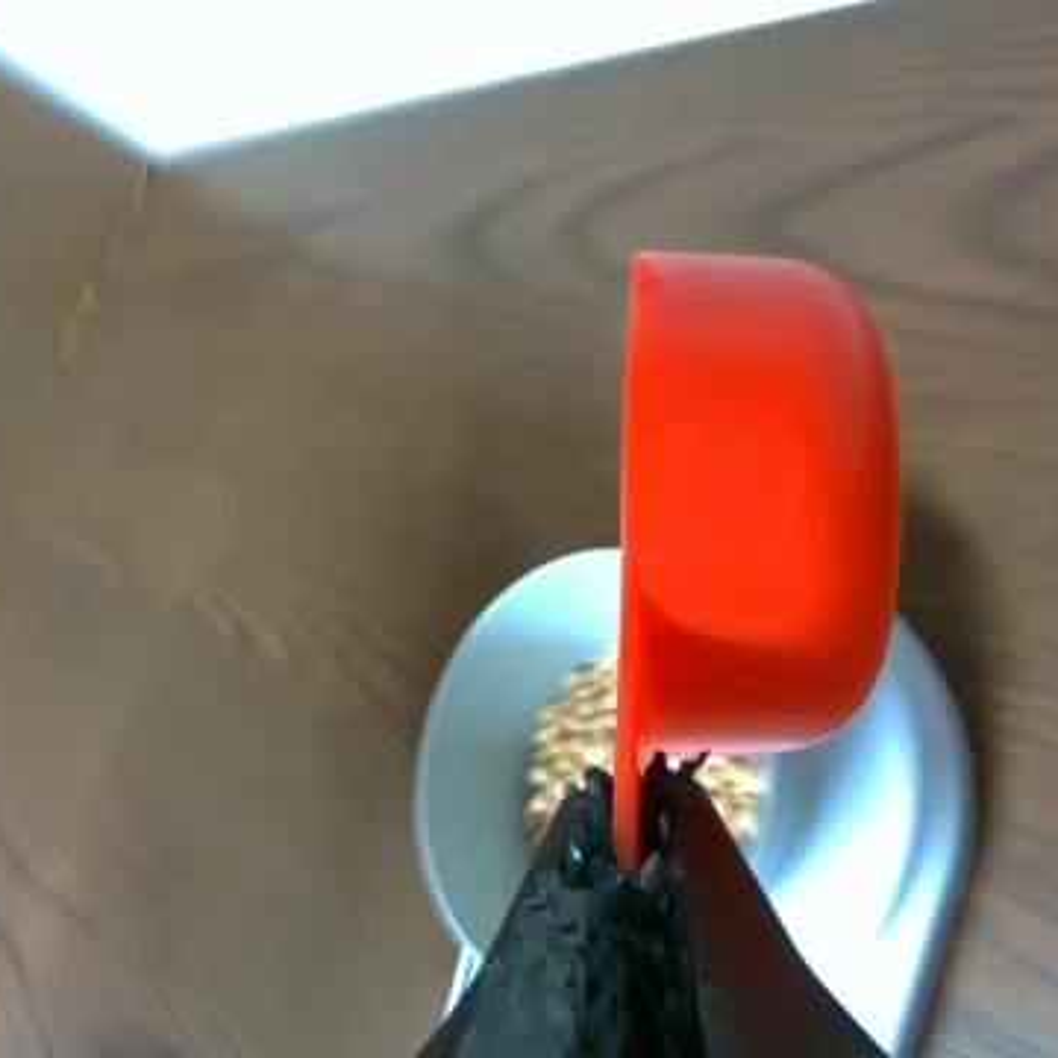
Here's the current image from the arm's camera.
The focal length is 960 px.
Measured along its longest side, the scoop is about 5.3 cm.
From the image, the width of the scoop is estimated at 2.8 cm.
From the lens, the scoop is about 9.4 cm away.
